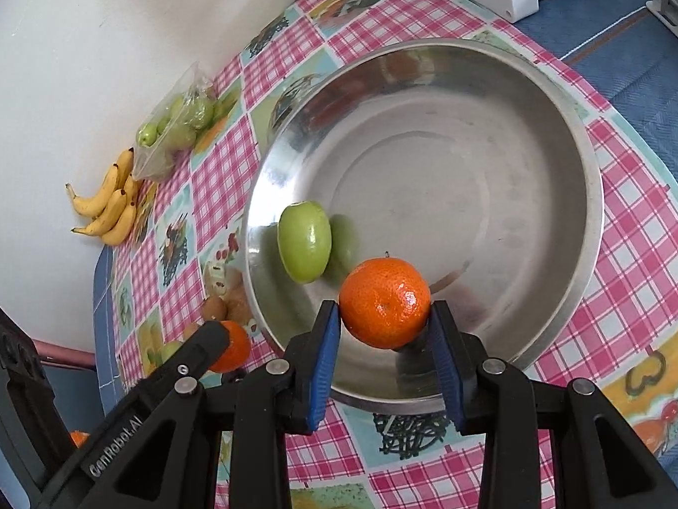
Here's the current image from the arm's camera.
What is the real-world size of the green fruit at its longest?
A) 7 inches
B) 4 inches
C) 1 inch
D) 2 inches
D

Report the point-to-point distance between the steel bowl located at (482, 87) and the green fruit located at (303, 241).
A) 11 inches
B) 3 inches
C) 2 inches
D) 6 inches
D

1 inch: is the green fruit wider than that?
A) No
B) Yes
B

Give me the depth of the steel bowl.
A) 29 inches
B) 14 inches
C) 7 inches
C

